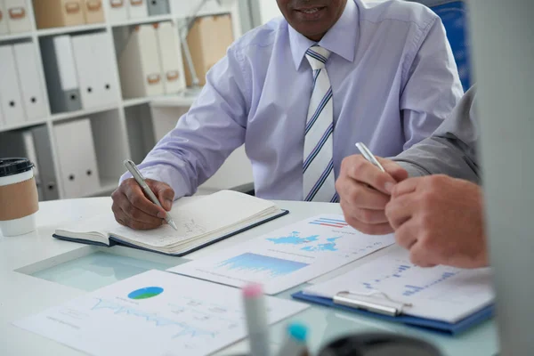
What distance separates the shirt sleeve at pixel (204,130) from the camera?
That's 212cm.

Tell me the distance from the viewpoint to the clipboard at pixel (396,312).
About 124cm.

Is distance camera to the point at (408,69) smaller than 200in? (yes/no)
yes

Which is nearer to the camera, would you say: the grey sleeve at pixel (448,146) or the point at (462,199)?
Looks like the point at (462,199).

